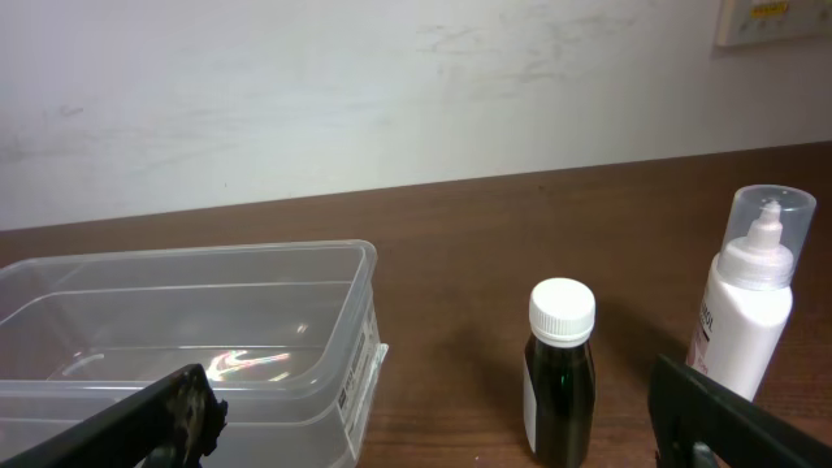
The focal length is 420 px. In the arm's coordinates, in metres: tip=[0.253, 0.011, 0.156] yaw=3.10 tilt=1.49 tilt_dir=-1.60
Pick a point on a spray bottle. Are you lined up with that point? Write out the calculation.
Spray bottle: pixel (746, 293)
Going straight down, the gripper lands: below the picture
Offset right in the picture ≈ 0.157 m
Offset up in the picture ≈ 0.100 m
Picture right, in the arm's axes = (cos(yaw), sin(yaw)) = (cos(3.10), sin(3.10)) = (-0.999, 0.042)
Picture up, in the arm's axes = (-sin(yaw), cos(yaw)) = (-0.042, -0.999)
Move = offset right * picture right + offset up * picture up = 0.157 * (-0.999, 0.042) + 0.100 * (-0.042, -0.999) = (-0.161, -0.093) m
New position = tip + move = (0.253, 0.011) + (-0.161, -0.093) = (0.092, -0.082) m
Length of the move = sqrt((-0.161)^2 + (-0.093)^2) = 0.186 m
Lined up (within 0.02 m)? 0.186 >= 0.02, so no
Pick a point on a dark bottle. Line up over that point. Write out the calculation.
Dark bottle: pixel (560, 371)
Going straight down, the gripper lands: below the picture
Offset right in the picture ≈ 0.061 m
Offset up in the picture ≈ 0.079 m
Picture right, in the arm's axes = (cos(yaw), sin(yaw)) = (cos(3.10), sin(3.10)) = (-0.999, 0.042)
Picture up, in the arm's axes = (-sin(yaw), cos(yaw)) = (-0.042, -0.999)
Move = offset right * picture right + offset up * picture up = 0.061 * (-0.999, 0.042) + 0.079 * (-0.042, -0.999) = (-0.064, -0.076) m
New position = tip + move = (0.253, 0.011) + (-0.064, -0.076) = (0.189, -0.065) m
Length of the move = sqrt((-0.064)^2 + (-0.076)^2) = 0.099 m
Lined up before moving (within 0.02 m)? 0.099 >= 0.02, so no
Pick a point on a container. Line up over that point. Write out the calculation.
Container: pixel (182, 345)
Going straight down, the gripper lands: below the picture
Offset right in the picture ≈ -0.229 m
Offset up in the picture ≈ 0.209 m
Picture right, in the arm's axes = (cos(yaw), sin(yaw)) = (cos(3.10), sin(3.10)) = (-0.999, 0.042)
Picture up, in the arm's axes = (-sin(yaw), cos(yaw)) = (-0.042, -0.999)
Move = offset right * picture right + offset up * picture up = -0.229 * (-0.999, 0.042) + 0.209 * (-0.042, -0.999) = (0.220, -0.218) m
New position = tip + move = (0.253, 0.011) + (0.220, -0.218) = (0.473, -0.207) m
Length of the move = sqrt(0.220^2 + (-0.218)^2) = 0.310 m
Lined up before moving (within 0.02 m)? 0.310 >= 0.02, so no
